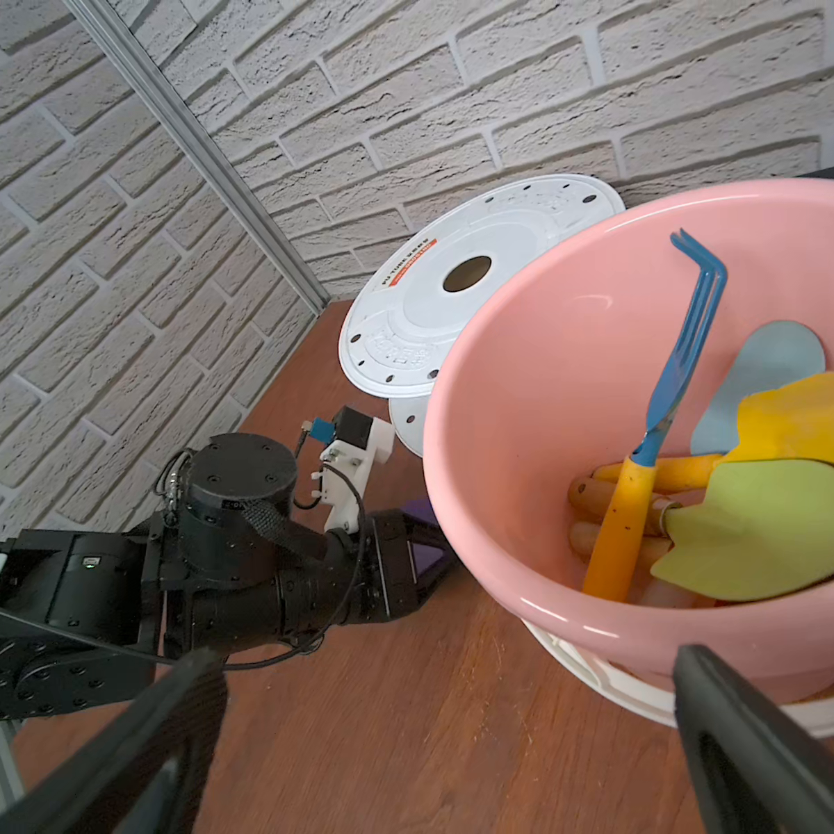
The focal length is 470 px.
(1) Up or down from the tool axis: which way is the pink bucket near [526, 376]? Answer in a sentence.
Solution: To aim directly at the pink bucket near [526, 376], the end effector must shift, in its own frame, down.
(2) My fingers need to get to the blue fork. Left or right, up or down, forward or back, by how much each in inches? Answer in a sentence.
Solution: In the end effector's own frame, reaching the blue fork takes a move of 4.7 in to the right, 0.4 in up and 6.7 in forward.
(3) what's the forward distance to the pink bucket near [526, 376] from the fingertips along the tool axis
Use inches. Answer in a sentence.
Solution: Depth-wise, along the approach, the pink bucket lies in front of the fingers by 7.8 in.
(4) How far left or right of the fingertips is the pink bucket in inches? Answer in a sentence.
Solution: Seen from the wrist camera, the pink bucket is offset from the fingertips by 1.7 in to the right.
